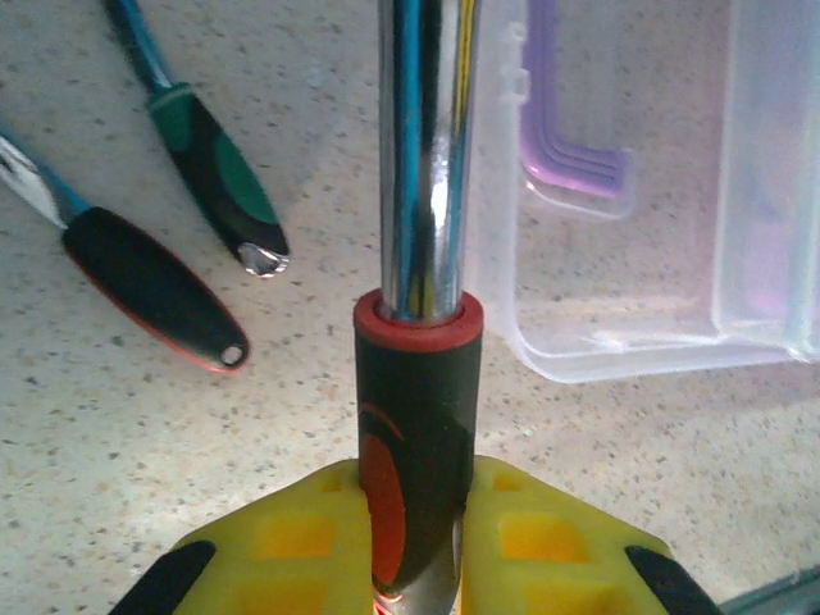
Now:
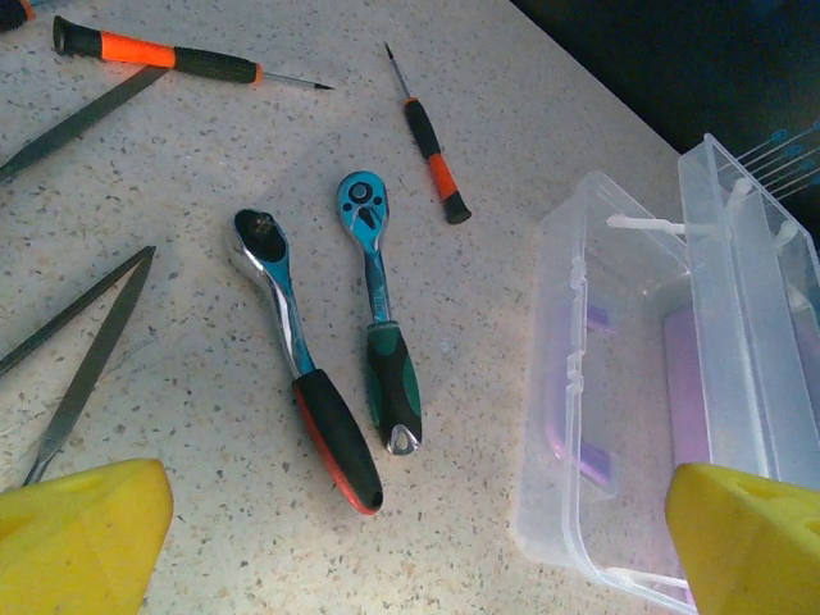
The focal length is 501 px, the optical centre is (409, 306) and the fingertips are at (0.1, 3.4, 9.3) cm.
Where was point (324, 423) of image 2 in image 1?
[121, 284]
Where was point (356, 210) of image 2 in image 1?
out of view
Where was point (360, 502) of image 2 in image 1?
[216, 364]
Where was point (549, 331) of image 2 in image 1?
out of view
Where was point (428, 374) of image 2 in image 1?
[295, 135]
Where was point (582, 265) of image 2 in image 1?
out of view
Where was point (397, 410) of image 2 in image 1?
[232, 226]
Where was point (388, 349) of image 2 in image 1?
[183, 138]
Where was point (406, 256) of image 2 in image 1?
out of view
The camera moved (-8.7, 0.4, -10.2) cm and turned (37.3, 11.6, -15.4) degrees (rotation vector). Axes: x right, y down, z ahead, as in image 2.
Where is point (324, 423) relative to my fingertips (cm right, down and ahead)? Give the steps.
Same point in image 1: (121, 284)
Lens distortion: small
Without the rotation = (121, 284) rotated by (-37.3, -11.6, 15.4) degrees = (-130, 546)
Disparity in x = -130 - 324 = -454 px
Pixels from centre = -130 - 409 = -539 px
Depth = (focal length × move right - pixels from centre × move ahead) / disparity = (501 × (-8.7) - (-539) × (-10.2)) / (-454) = (-4358.7 - 5497.8) / (-454) = -9856.5 / (-454) = 21.7 cm
Right of the camera = (x - centre x) × depth / focal length = (324 - 409) × 21.7 / 501 = -3.7 cm
Down from the camera = (y - centre y) × depth / focal length = (423 - 306) × 21.7 / 501 = 5.1 cm
Offset = (right, down, depth) - fingertips = (-3.7, 5.1, 21.7) - (0.1, 3.4, 9.3) = (-3.8, 1.7, 12.4) cm
Between the fingers? no
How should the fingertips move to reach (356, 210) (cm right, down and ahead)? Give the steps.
Same point in image 1: out of view, so can't triangulate
Depth ≈ 27.1 cm
Right of the camera = (x - centre x) × depth / focal length = (356 - 409) × 27.1 / 501 = -2.9 cm
Down from the camera = (y - centre y) × depth / focal length = (210 - 306) × 27.1 / 501 = -5.2 cm
Offset = (right, down, depth) - fingertips = (-2.9, -5.2, 27.1) - (0.1, 3.4, 9.3) = (-3.0, -8.6, 17.8) cm
Between the fingers? no
